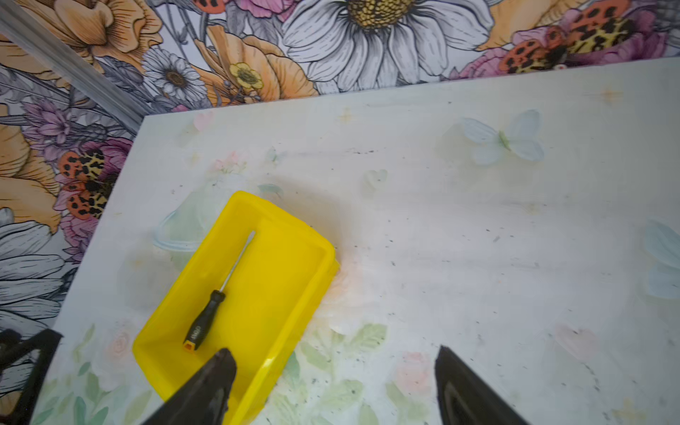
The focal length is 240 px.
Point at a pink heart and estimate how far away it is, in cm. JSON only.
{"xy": [577, 341], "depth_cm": 25.3}
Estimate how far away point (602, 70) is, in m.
0.338
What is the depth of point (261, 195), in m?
0.416
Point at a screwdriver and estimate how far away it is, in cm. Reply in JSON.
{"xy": [202, 325], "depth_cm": 35.4}
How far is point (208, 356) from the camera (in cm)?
35.3
